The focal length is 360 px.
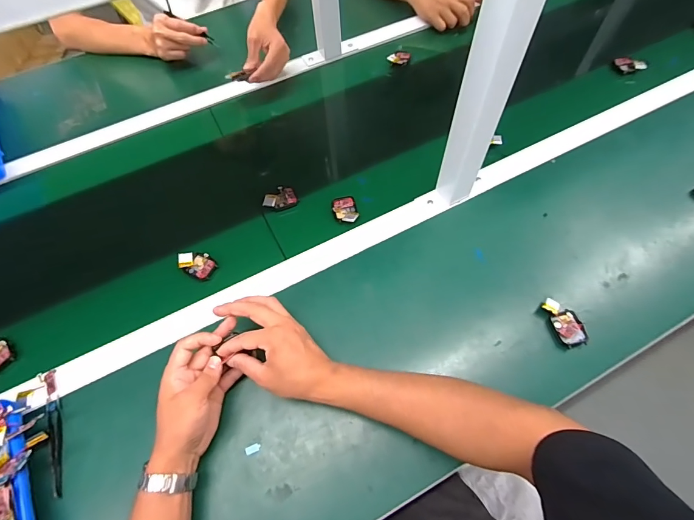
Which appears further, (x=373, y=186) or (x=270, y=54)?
(x=270, y=54)

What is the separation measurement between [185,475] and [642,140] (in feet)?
2.629

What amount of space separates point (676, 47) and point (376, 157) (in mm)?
672

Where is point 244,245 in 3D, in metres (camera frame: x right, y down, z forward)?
(-0.157, -0.023, 0.557)

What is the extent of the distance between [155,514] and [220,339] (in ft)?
0.570

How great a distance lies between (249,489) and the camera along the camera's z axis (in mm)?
404

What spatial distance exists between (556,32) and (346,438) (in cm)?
176.8

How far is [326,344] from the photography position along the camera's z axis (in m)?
0.494

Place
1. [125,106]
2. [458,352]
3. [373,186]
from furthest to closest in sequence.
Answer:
[125,106]
[373,186]
[458,352]

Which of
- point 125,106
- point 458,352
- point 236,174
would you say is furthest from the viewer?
point 236,174

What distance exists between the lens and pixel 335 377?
1.286 feet

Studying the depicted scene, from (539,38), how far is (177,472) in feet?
6.380

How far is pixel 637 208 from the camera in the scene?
545 mm

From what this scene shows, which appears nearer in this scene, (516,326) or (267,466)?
(267,466)

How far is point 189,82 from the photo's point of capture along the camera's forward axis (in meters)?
0.817

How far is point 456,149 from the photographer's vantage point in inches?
19.19

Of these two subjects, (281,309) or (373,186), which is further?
(373,186)

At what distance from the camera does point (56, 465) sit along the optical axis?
0.421 metres

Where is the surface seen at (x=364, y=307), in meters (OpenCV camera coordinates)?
(0.025, 0.066, 0.506)

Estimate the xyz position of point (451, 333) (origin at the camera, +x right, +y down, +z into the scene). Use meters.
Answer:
(0.137, 0.097, 0.477)

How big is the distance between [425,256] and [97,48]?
2.800 feet

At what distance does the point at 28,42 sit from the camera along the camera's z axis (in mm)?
1749

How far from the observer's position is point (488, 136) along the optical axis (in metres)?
0.469
